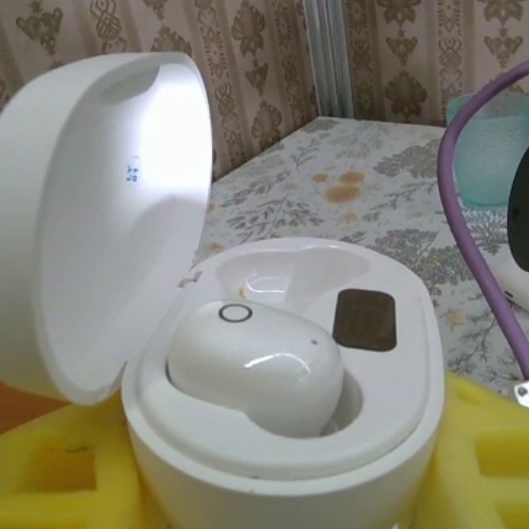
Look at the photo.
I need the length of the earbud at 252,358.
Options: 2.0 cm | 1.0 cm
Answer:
2.0 cm
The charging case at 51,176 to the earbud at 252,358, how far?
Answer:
2.8 cm
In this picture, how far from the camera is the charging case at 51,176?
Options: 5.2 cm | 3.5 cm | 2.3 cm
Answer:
5.2 cm
